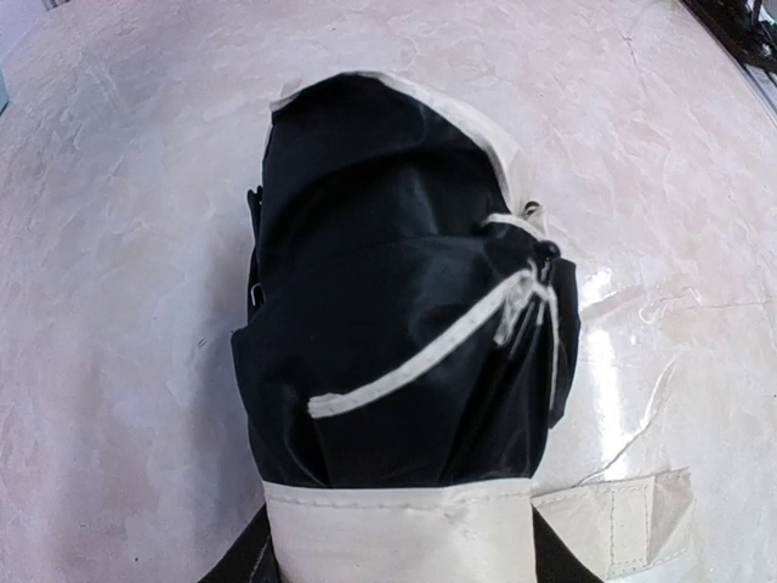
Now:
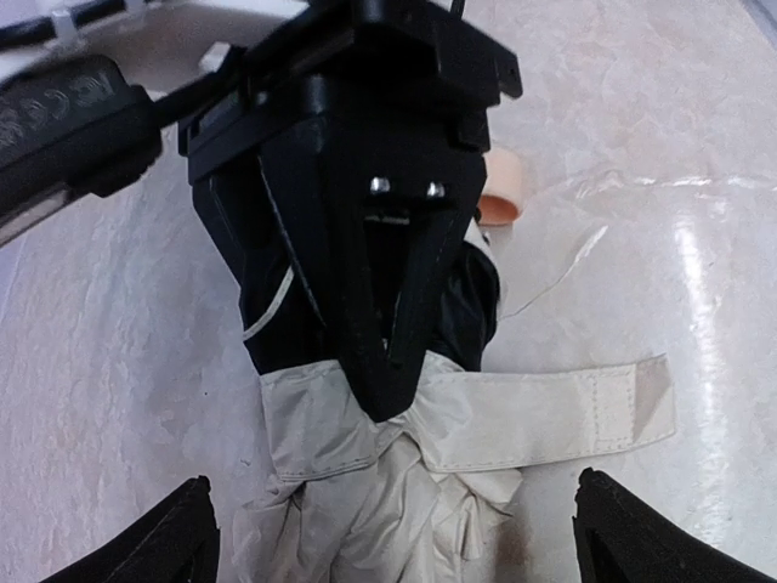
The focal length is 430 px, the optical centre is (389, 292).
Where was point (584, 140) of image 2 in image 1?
[656, 244]
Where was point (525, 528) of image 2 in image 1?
out of view
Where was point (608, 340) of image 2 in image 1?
[696, 490]
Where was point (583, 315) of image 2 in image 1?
[672, 464]
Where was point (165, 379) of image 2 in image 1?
[70, 518]
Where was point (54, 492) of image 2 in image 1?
out of view
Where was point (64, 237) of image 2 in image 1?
out of view
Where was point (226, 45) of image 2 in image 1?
out of view
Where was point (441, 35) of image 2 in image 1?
out of view
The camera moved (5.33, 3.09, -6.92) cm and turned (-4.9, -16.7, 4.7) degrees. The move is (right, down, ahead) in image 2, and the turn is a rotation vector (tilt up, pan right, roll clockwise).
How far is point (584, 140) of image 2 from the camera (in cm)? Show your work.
Same point in image 1: (656, 244)
Lens distortion: too large to triangulate
Estimated depth ~ 18.2 cm
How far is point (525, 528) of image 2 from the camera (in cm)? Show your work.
Same point in image 1: out of view, so can't triangulate
Estimated depth ~ 13.3 cm
